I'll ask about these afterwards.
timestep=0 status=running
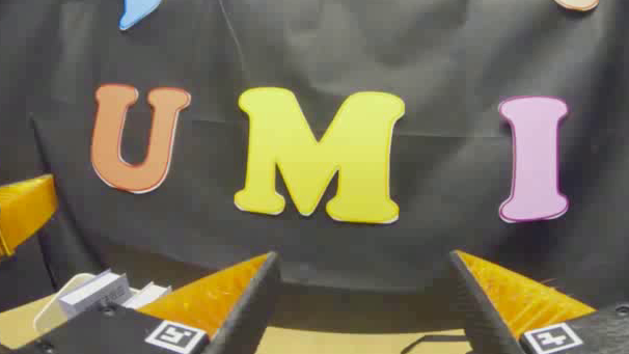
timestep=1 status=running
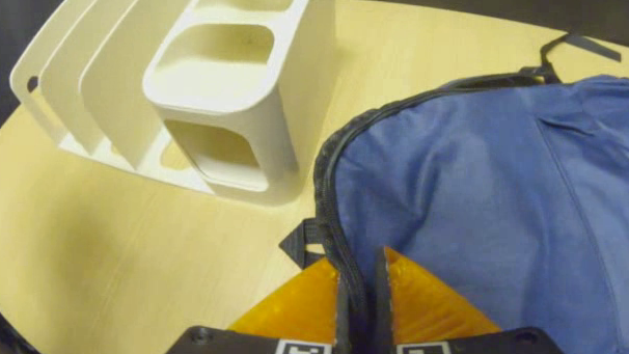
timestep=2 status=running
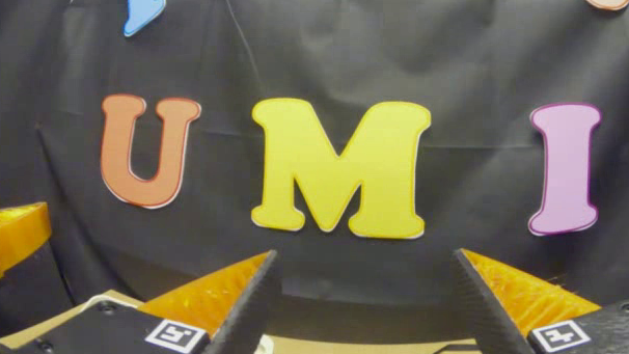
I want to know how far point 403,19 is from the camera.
59.9 cm
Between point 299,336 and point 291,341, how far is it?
8.6 cm
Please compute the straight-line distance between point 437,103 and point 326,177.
26.6 cm
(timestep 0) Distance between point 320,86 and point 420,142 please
24.4 cm
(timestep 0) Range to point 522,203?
59.8 cm
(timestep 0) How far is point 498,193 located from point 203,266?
67.2 cm
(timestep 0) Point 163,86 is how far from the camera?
73.5 cm
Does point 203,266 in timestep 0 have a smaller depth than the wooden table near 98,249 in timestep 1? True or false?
False
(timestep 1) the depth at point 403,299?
10.5 cm
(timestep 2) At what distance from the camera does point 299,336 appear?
70.9 cm
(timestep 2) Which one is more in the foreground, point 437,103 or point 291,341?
Point 437,103
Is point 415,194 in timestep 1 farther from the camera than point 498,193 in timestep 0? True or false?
False
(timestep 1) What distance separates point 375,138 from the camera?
29.7 cm
